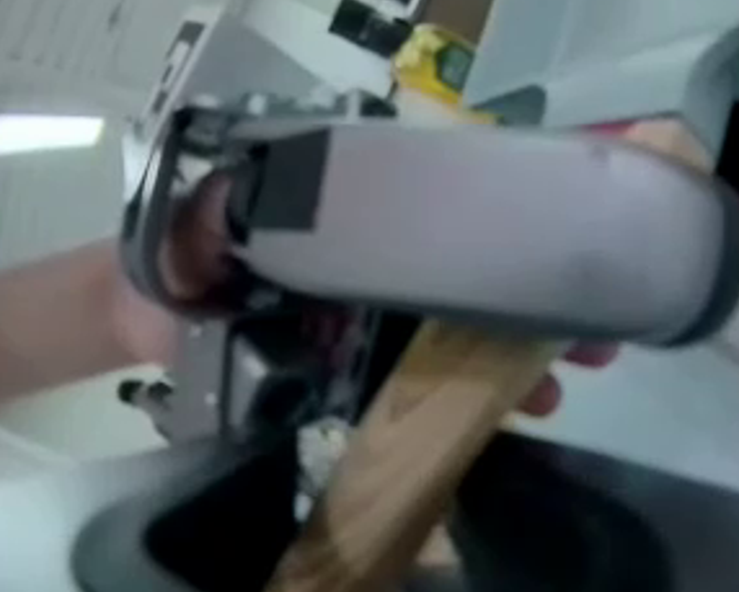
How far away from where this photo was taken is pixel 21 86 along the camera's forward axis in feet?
5.057

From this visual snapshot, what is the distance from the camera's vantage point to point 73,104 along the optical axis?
212.0 cm

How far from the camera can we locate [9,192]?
1.976m

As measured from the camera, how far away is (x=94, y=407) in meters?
2.622

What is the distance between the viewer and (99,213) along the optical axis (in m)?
3.674

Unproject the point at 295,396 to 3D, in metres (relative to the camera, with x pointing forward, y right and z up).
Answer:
(0.139, -0.026, -0.037)

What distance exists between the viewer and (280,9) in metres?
4.622

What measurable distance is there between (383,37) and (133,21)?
11.723 feet

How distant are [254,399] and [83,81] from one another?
10.329ft

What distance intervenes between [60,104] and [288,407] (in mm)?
3029

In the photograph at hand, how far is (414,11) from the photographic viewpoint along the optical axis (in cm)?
262.0

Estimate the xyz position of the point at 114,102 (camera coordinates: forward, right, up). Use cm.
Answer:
(265.4, -216.8, 156.8)

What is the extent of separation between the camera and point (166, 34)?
312.6 cm

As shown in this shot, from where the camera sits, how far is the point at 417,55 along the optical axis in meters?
0.242

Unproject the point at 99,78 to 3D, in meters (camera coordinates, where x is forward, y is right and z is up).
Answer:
(2.385, -2.156, 1.642)
